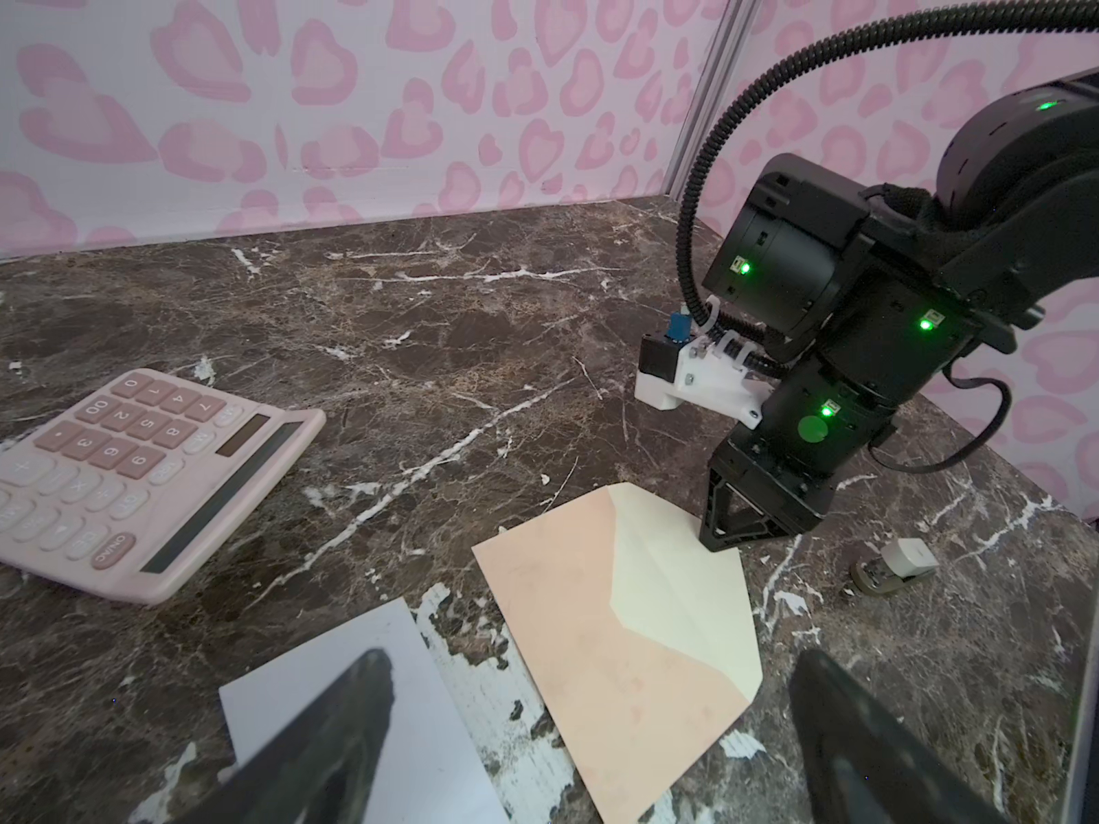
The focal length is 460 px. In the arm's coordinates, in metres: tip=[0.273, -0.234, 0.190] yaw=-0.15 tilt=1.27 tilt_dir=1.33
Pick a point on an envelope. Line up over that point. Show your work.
Envelope: pixel (628, 613)
Spot straight below the gripper: (481, 811)
Error right in the image ≈ 0.079 m
Error up in the image ≈ 0.094 m
Image right, in the arm's axes = (cos(yaw), sin(yaw)) = (cos(-0.15), sin(-0.15)) = (0.989, -0.149)
Image up, in the arm's axes = (-sin(yaw), cos(yaw)) = (0.149, 0.989)
Move = error right * image right + error up * image up = 0.079 * (0.989, -0.149) + 0.094 * (0.149, 0.989) = (0.092, 0.081) m
New position = tip + move = (0.273, -0.234) + (0.092, 0.081) = (0.365, -0.153) m
Length of the move = sqrt(0.092^2 + 0.081^2) = 0.123 m
Lined up to begin with (within 0.02 m)? 0.123 >= 0.02, so no
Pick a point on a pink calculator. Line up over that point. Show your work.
Pink calculator: pixel (115, 499)
Spot straight below the gripper: (481, 811)
Error right in the image ≈ -0.208 m
Error up in the image ≈ 0.112 m
Image right, in the arm's axes = (cos(yaw), sin(yaw)) = (cos(-0.15), sin(-0.15)) = (0.989, -0.149)
Image up, in the arm's axes = (-sin(yaw), cos(yaw)) = (0.149, 0.989)
Move = error right * image right + error up * image up = -0.208 * (0.989, -0.149) + 0.112 * (0.149, 0.989) = (-0.189, 0.142) m
New position = tip + move = (0.273, -0.234) + (-0.189, 0.142) = (0.084, -0.092) m
Length of the move = sqrt((-0.189)^2 + 0.142^2) = 0.236 m
Lined up to begin with (within 0.02 m)? 0.236 >= 0.02, so no
